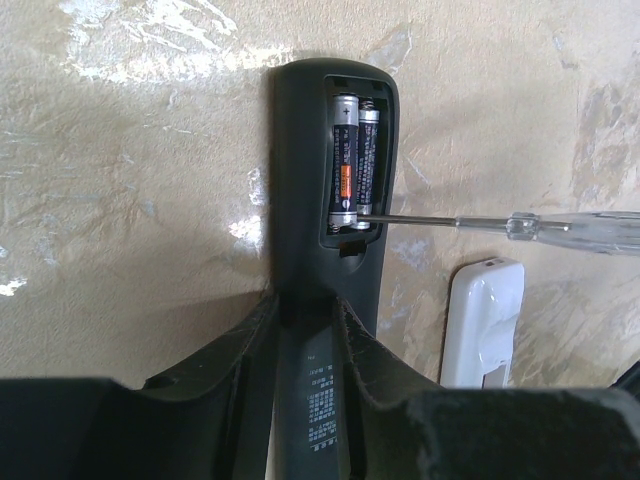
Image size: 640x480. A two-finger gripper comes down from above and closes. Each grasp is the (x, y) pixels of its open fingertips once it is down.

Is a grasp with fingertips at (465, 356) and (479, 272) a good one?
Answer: No

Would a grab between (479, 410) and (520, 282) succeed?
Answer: No

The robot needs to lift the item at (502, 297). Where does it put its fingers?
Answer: [[457, 385], [489, 239]]

